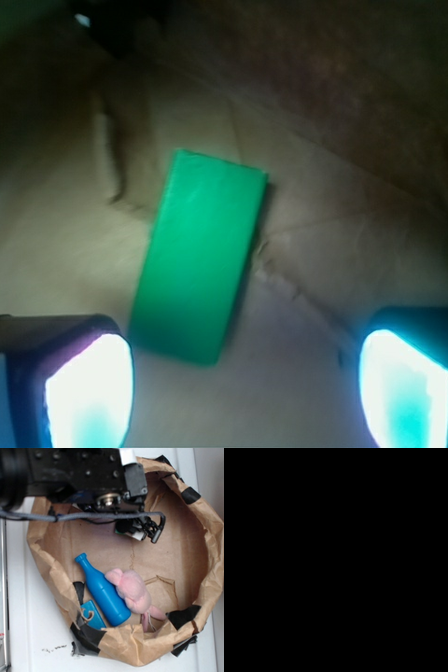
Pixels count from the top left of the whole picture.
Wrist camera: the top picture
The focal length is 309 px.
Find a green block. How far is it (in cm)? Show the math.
Pixel: (200, 257)
Endpoints: (171, 357), (226, 161)
Size in the image = √((226 − 171)² + (357 − 161)²) = 204 px
True size ≈ 6.3 cm
Depth = focal length × true size ÷ size in the image = 309 × 6.3 ÷ 204 = 9.5 cm
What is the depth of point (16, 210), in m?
0.110
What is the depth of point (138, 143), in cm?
11.3
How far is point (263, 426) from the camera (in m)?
0.100
